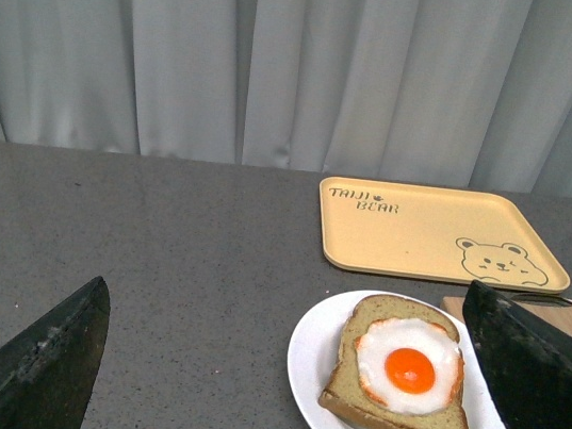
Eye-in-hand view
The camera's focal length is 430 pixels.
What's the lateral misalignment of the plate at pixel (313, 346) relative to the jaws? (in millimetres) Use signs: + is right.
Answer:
56
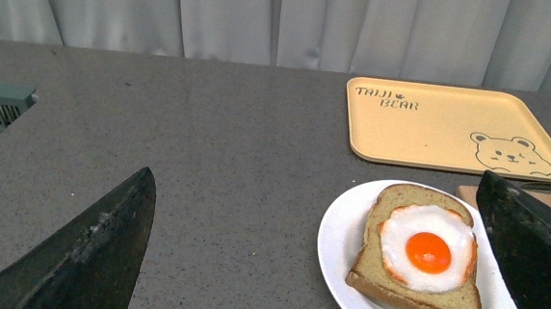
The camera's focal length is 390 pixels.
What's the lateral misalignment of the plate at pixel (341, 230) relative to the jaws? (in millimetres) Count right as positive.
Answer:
56
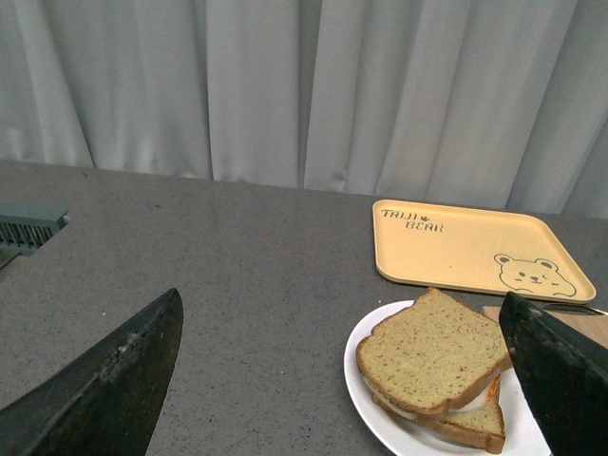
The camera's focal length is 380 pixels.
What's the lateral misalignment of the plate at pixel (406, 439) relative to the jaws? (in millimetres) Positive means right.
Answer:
78
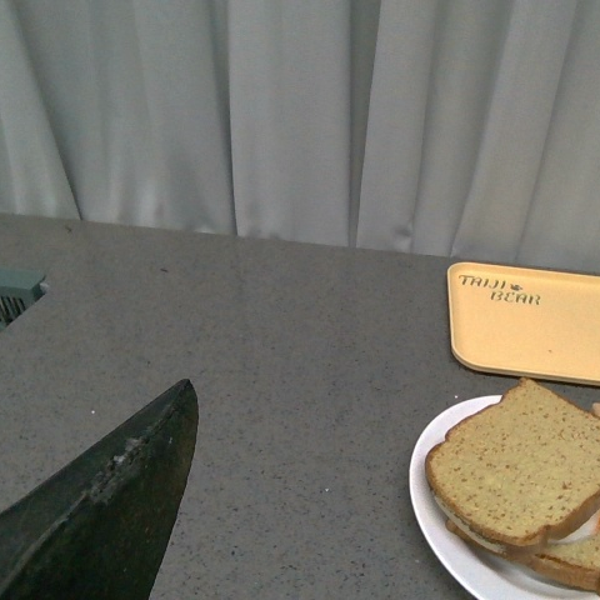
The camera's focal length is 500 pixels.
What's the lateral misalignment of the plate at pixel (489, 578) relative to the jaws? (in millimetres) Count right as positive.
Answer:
78
